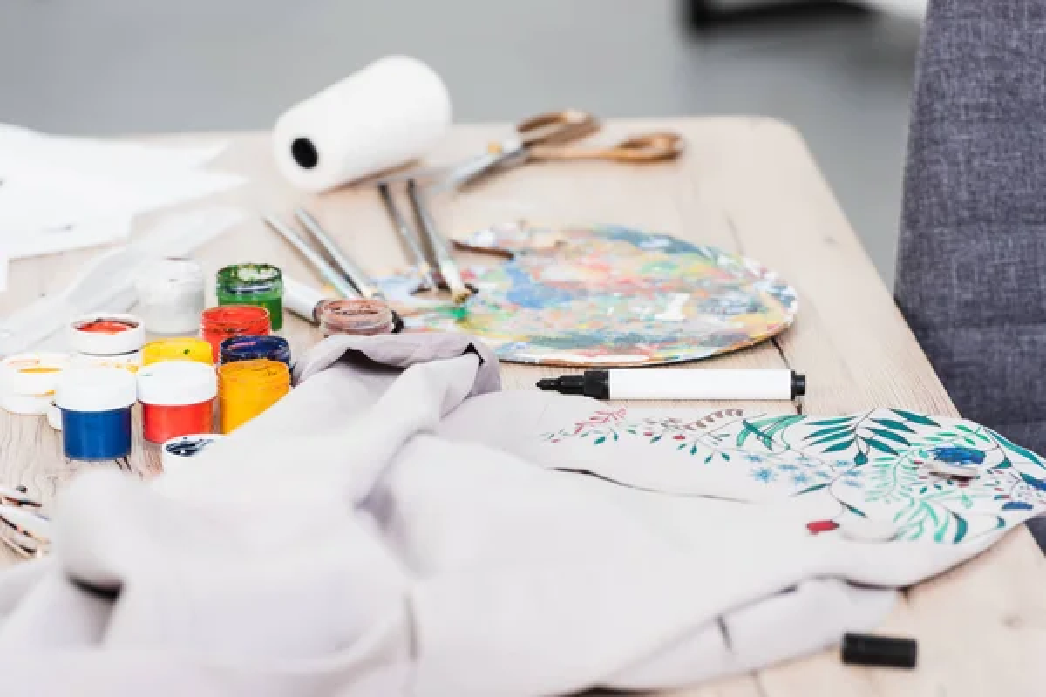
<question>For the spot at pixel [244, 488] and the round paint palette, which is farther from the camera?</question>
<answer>round paint palette</answer>
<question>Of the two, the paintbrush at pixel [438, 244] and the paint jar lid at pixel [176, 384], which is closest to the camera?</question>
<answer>paint jar lid</answer>
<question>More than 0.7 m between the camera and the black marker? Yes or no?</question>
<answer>Yes</answer>
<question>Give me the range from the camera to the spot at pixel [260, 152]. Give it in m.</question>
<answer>1.78</answer>
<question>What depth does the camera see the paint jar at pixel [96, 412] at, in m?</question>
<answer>1.24</answer>
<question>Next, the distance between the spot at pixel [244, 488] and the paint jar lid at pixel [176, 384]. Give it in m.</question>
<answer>0.17</answer>
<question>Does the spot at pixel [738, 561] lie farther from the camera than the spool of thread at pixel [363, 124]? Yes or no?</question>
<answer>No</answer>
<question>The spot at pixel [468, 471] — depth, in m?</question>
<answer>1.13</answer>
